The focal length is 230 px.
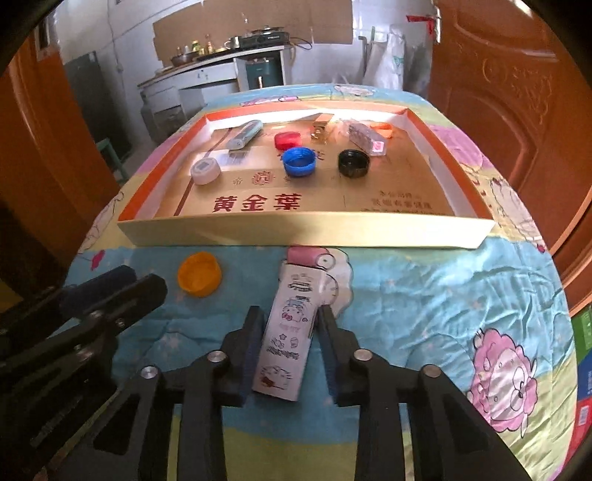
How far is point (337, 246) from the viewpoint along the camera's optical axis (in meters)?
0.151

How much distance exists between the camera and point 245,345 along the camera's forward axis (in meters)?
0.087

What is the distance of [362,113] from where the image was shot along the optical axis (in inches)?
10.34

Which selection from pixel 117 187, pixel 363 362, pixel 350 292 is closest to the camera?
pixel 363 362

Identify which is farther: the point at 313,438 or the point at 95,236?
the point at 95,236

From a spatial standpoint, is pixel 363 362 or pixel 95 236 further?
pixel 95 236

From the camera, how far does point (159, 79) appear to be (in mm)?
1135

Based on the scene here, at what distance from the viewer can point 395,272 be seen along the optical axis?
5.35 inches

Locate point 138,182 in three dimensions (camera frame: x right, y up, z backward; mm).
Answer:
(-204, 94, -243)

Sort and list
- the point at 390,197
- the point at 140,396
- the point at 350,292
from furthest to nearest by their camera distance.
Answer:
the point at 390,197, the point at 350,292, the point at 140,396

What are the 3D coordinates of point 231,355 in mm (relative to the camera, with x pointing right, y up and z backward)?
(-24, -40, -81)

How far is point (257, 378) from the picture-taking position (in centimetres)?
10.3

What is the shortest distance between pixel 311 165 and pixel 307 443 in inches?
7.84

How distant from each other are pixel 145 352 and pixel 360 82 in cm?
212.7

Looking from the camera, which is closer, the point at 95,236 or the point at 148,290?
the point at 148,290

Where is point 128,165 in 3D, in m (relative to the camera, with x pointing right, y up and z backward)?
(-1.715, 0.926, -1.814)

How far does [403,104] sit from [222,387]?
0.520 meters

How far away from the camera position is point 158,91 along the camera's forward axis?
1.243 m

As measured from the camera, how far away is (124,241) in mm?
181

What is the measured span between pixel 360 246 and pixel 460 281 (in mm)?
77

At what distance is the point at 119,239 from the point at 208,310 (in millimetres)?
141

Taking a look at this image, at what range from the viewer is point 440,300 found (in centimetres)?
11.9

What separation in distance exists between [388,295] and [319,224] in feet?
0.198
